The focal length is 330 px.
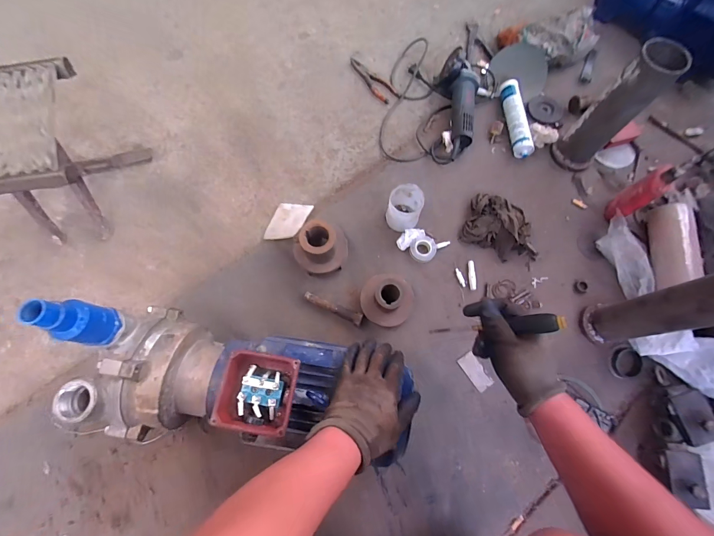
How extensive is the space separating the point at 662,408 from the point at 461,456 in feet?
1.362

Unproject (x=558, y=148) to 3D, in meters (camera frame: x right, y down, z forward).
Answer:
(0.565, -0.335, 0.934)

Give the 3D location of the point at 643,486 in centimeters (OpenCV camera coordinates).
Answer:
(29.3, 22.3, 34.1)

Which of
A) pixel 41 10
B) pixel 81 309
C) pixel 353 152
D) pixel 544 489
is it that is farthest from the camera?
pixel 41 10

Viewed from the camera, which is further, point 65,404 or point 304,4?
point 304,4

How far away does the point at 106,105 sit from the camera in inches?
38.33

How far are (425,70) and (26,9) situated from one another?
1.318 m

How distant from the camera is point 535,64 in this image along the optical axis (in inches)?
39.75

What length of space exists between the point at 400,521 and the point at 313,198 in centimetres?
73.5

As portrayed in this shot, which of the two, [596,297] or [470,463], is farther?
[596,297]

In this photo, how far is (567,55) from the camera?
3.413 ft

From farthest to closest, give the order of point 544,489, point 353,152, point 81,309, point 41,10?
point 41,10 > point 353,152 > point 544,489 > point 81,309

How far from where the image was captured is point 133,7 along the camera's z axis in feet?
3.569

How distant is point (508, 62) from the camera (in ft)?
3.305

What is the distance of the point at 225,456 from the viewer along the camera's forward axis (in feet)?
2.220

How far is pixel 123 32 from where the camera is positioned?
3.485 feet

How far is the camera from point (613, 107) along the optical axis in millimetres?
759

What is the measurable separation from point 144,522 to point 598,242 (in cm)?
116.3

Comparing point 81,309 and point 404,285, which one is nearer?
point 81,309

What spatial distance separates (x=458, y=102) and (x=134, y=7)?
3.593 ft

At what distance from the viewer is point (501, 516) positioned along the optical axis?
64.2cm

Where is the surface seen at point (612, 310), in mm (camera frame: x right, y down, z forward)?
(523, 88, 682)

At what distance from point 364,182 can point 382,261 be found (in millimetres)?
235
